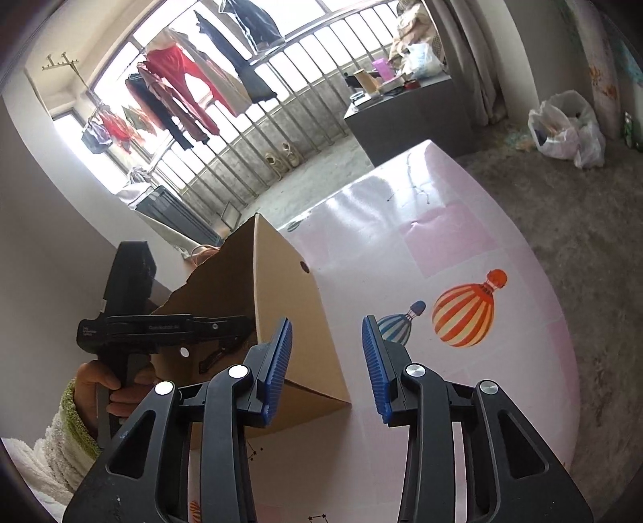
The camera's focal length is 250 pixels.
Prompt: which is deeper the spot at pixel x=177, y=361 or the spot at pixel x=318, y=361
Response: It's the spot at pixel x=177, y=361.

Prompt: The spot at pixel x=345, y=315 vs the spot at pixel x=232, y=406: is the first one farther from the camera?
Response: Yes

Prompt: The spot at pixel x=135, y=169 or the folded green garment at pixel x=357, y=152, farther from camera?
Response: I don't see the folded green garment anywhere in the frame.

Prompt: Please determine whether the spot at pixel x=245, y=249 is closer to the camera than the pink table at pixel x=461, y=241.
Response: No

